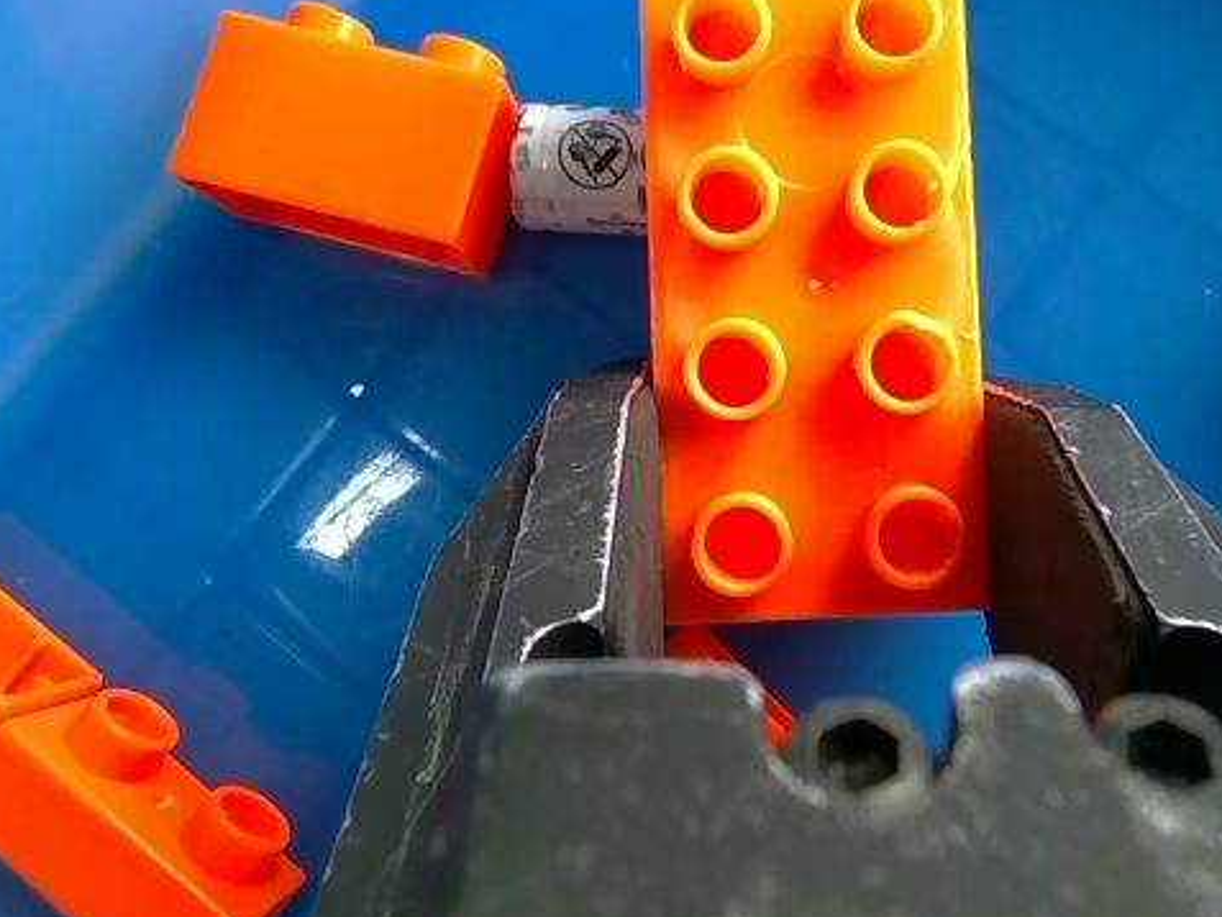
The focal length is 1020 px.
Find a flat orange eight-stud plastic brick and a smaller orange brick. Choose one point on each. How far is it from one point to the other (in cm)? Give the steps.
Flat orange eight-stud plastic brick: at (815, 290), depth ~ 9.2 cm
Smaller orange brick: at (354, 137), depth ~ 11.2 cm
Gap across the image ~ 5.3 cm
Depth gap = 11.2 - 9.2 = 2.0 cm
Straight-line distance = sqrt(gap across the image**2 + depth gap**2) = sqrt(5.3**2 + 2.0**2) = 5.7 cm
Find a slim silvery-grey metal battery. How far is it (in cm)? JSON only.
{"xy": [575, 167], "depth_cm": 11.6}
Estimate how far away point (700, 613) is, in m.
0.092
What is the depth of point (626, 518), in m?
0.073
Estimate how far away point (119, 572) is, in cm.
11.9
